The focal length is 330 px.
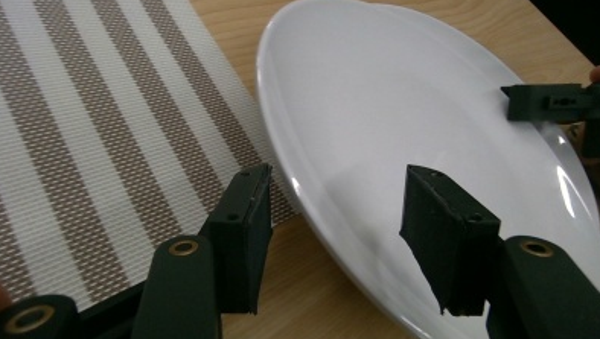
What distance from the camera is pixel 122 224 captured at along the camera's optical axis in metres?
0.119

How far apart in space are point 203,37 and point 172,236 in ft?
0.364

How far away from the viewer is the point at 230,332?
0.380ft

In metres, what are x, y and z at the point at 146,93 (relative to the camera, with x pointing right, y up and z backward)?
(-0.068, 0.034, -0.149)

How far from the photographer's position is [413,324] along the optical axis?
0.085m

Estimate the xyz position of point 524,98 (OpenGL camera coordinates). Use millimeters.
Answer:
(145, 46, -208)

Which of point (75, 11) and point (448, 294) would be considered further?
point (75, 11)

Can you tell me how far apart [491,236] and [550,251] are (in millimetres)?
11

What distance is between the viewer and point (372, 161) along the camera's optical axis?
153 millimetres

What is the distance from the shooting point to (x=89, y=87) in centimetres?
14.0

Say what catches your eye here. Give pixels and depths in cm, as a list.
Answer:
- striped mat (86, 126): 13.1 cm
- top plate (413, 134): 18.0 cm

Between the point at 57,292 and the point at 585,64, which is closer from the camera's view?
the point at 57,292

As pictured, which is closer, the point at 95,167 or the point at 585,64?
the point at 95,167

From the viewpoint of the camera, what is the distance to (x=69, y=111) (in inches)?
5.18

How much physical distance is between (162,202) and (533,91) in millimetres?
225

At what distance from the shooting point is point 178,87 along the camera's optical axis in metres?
0.157

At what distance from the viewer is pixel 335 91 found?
15.3 centimetres

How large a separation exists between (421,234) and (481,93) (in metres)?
0.179
